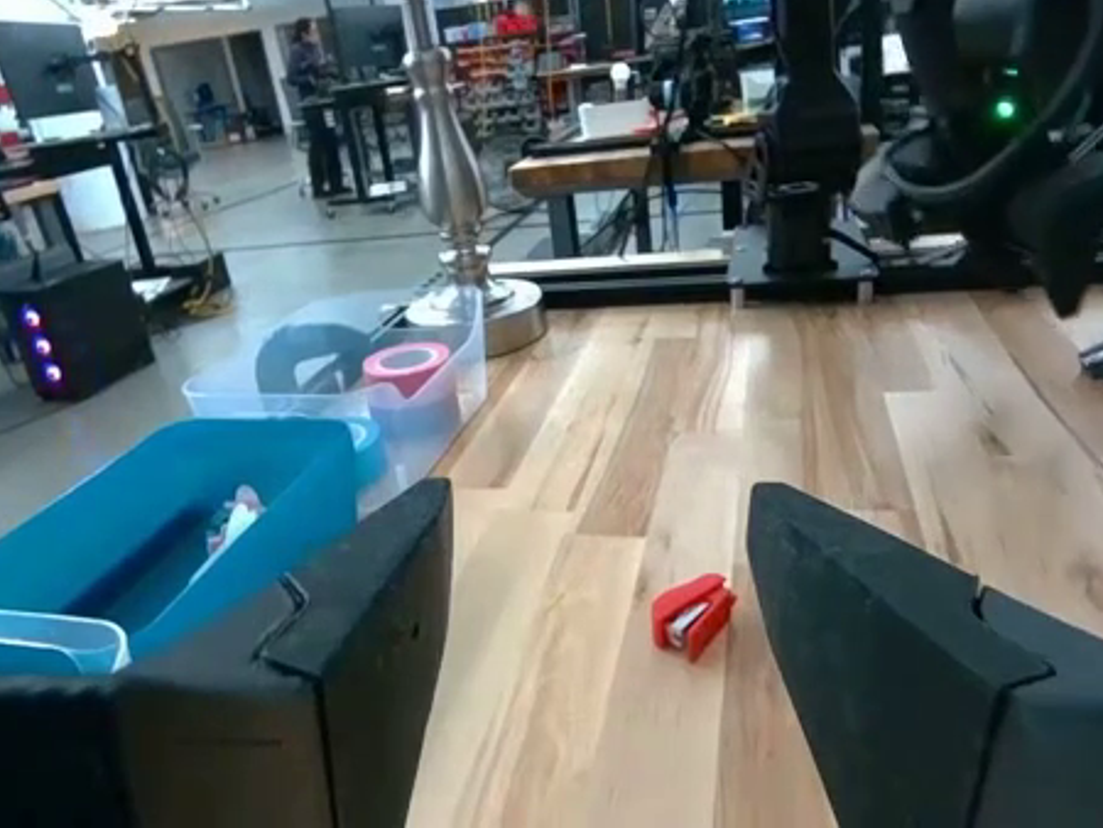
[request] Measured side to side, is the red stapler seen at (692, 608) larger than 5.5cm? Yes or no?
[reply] No.
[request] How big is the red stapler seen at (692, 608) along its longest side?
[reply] Approximately 4.3cm.
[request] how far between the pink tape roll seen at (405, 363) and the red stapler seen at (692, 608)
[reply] Approximately 29.2cm.
